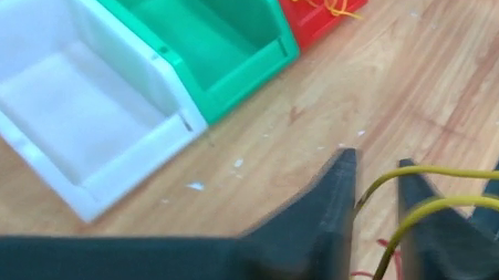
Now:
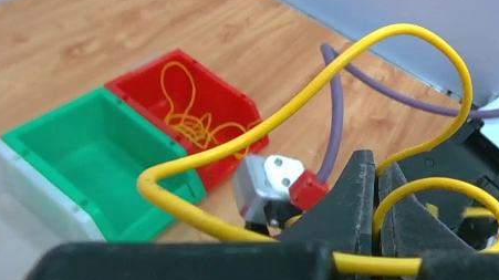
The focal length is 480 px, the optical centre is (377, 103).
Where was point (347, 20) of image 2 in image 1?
out of view
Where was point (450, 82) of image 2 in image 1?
out of view
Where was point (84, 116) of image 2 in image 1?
out of view
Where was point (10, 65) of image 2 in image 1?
out of view
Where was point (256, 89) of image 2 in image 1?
out of view
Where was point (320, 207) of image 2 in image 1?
on the gripper
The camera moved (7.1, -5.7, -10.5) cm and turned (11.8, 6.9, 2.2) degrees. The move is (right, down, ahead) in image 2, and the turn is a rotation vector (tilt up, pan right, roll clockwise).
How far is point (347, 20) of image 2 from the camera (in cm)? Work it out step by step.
Match in image 1: out of view, so can't triangulate
Depth by eye ≈ 103.2 cm
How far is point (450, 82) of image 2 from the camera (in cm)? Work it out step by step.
Match in image 1: out of view, so can't triangulate
Depth by eye ≈ 99.7 cm
